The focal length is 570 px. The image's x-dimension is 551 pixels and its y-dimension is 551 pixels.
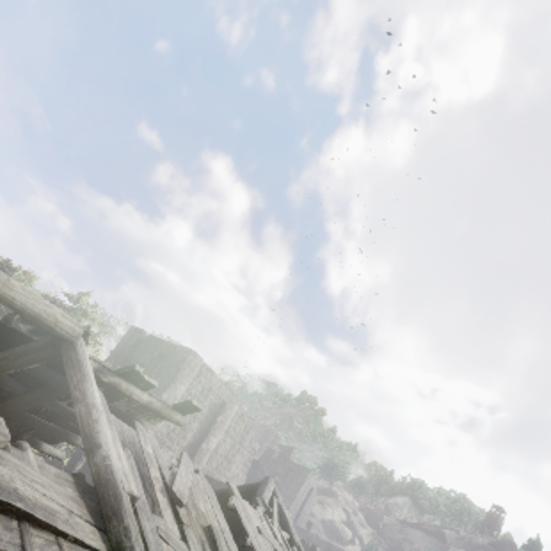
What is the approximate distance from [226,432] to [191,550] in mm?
29139

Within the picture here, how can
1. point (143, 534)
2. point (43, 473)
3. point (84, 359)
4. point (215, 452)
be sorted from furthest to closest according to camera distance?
point (215, 452), point (84, 359), point (143, 534), point (43, 473)

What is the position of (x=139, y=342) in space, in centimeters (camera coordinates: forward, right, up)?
(3598, -855, -452)

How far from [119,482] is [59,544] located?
1.72 meters

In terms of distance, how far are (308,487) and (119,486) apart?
60.6 meters

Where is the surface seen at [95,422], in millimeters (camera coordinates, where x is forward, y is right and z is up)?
(8813, -2845, -2379)

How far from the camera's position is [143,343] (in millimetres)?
35768

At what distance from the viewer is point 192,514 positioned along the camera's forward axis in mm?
10058

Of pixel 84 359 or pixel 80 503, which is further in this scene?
pixel 84 359

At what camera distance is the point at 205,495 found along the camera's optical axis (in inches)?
448

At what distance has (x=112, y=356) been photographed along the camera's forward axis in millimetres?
35733

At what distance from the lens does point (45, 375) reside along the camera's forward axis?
1162 cm

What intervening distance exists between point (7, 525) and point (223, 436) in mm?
32118

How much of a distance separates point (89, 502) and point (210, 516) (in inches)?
143

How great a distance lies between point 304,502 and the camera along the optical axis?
210 feet

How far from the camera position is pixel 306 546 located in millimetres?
36999

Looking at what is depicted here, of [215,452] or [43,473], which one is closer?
[43,473]

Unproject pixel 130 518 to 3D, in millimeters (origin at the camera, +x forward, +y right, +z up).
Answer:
(7683, -2059, -3484)

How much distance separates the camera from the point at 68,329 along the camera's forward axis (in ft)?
32.5

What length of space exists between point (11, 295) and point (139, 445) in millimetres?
3304

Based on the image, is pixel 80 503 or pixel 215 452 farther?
pixel 215 452

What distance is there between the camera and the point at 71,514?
6967 mm

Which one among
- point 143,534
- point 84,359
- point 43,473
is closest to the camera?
point 43,473
